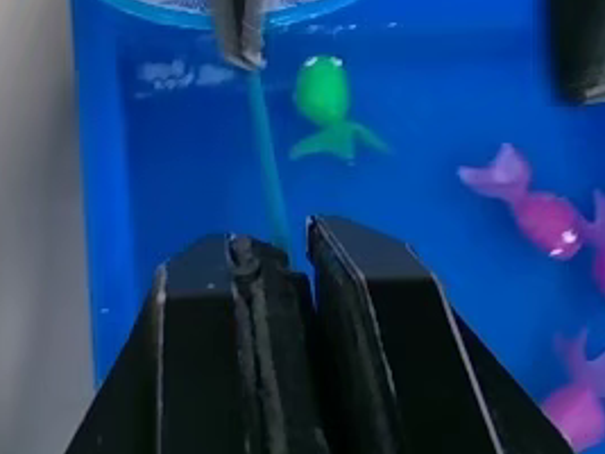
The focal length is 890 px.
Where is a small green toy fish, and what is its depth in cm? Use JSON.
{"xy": [322, 89], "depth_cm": 26.5}
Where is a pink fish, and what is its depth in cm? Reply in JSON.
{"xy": [549, 219], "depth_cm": 25.9}
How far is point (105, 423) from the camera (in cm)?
6.7
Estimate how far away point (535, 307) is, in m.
0.26
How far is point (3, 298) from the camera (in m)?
0.25
